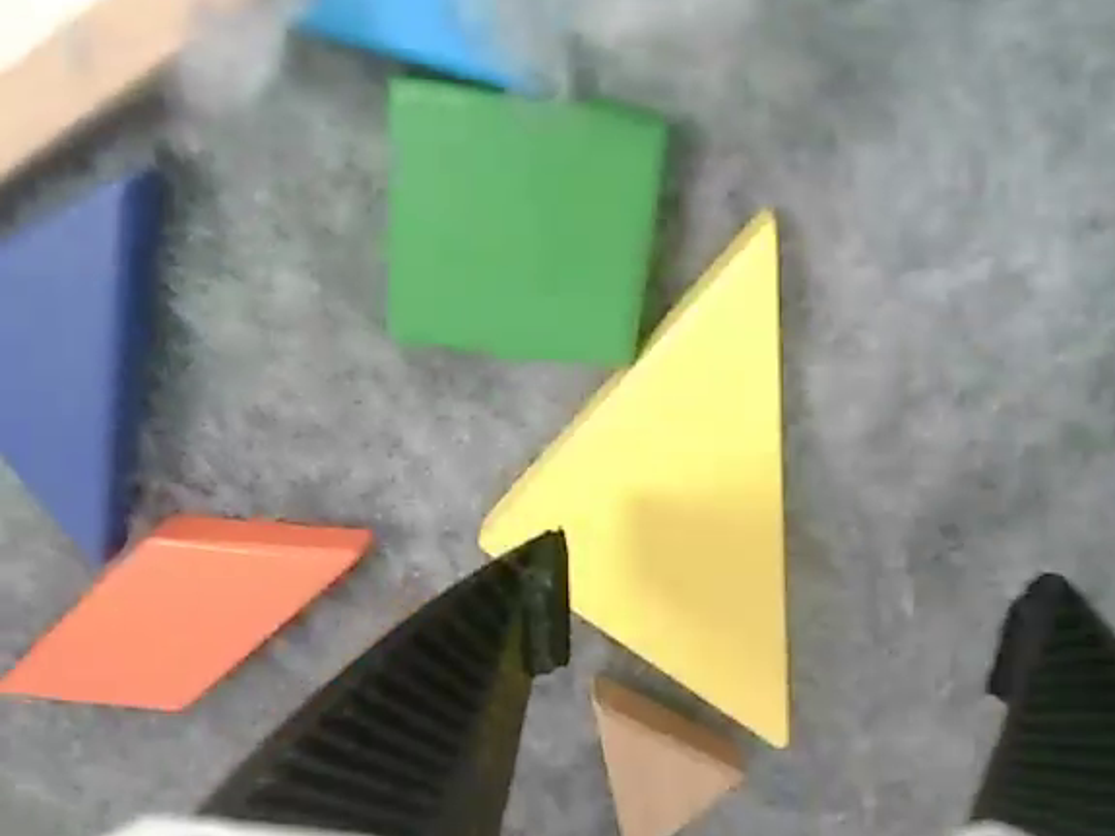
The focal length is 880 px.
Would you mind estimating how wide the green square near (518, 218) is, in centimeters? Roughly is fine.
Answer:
Approx. 4 centimeters.
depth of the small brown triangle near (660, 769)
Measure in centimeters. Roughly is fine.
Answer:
Approx. 17 centimeters.
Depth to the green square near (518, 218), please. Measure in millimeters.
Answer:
Approx. 122 millimeters.
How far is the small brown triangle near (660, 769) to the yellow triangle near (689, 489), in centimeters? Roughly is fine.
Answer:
Approx. 6 centimeters.
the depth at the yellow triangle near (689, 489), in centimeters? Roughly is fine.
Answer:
Approx. 14 centimeters.
